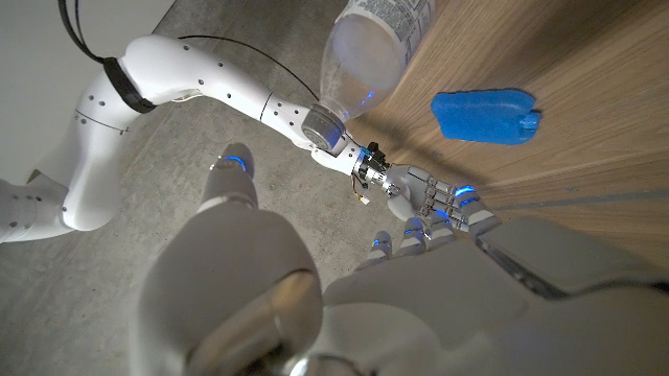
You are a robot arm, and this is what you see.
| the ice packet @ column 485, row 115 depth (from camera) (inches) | 12.9 |
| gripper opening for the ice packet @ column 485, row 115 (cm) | 7.7 |
